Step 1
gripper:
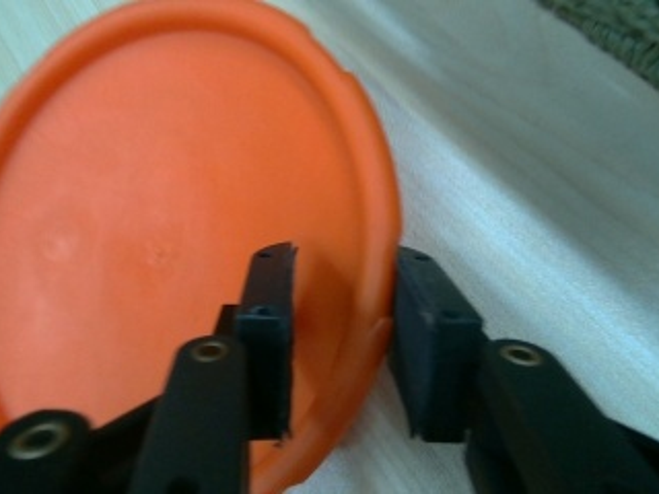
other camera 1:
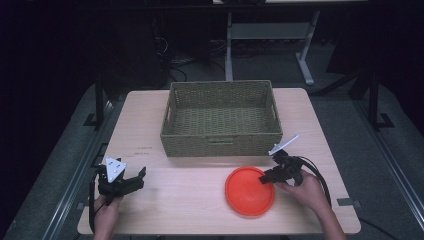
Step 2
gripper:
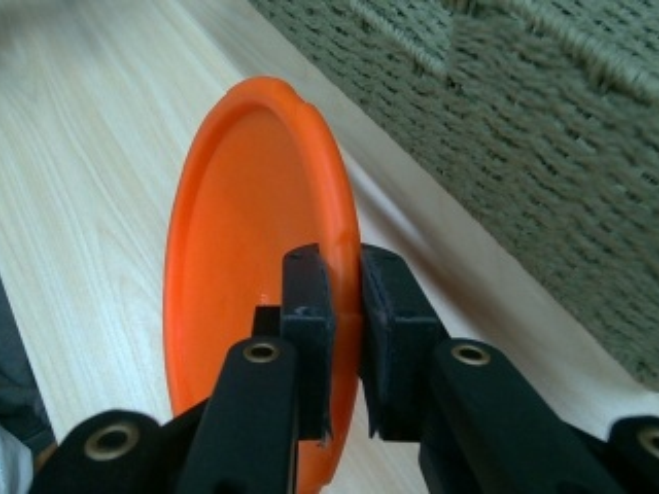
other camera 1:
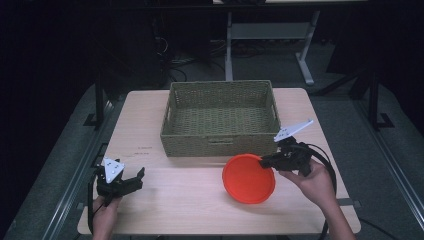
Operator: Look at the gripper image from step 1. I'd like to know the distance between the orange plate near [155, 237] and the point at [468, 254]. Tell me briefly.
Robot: 8.5cm or so.
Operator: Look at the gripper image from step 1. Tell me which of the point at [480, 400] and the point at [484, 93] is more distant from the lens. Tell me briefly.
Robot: The point at [484, 93] lies farther out.
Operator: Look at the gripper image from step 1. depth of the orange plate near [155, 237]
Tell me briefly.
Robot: Looks like 12.2cm.
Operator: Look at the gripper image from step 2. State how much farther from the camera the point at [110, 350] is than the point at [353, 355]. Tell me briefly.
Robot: Depth difference is 15.1cm.
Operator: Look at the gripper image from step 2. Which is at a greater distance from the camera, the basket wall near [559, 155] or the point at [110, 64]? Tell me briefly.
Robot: Looks like the point at [110, 64].
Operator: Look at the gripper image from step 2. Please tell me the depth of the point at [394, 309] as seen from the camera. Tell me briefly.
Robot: Roughly 7.7cm.
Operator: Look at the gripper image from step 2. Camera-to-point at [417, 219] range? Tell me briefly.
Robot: Close to 25.3cm.
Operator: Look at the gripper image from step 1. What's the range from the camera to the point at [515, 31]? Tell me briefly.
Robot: Its depth is about 13.0cm.
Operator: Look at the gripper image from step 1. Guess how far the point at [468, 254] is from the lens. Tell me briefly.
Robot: 11.9cm or so.
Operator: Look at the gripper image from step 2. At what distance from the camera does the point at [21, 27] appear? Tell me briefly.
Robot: 37.0cm from the camera.
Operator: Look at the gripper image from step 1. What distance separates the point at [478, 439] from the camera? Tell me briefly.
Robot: 6.9cm, roughly.
